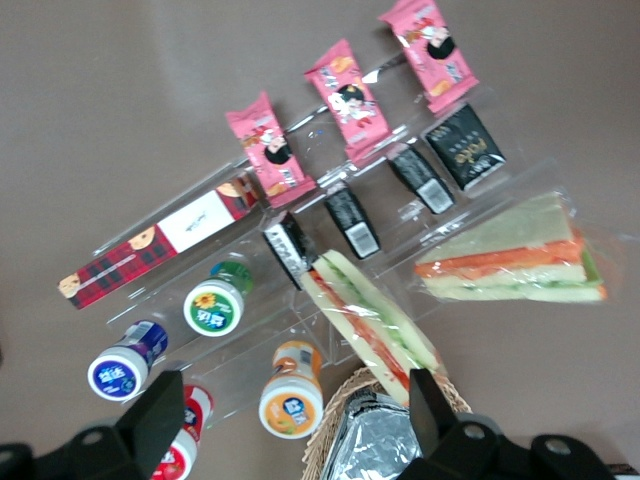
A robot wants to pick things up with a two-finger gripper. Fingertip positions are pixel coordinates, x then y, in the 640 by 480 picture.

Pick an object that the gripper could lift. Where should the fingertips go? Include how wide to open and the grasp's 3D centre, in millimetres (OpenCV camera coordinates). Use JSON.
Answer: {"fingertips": [[99, 341], [153, 381]], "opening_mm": 73, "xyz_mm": [-218, 134, 423]}

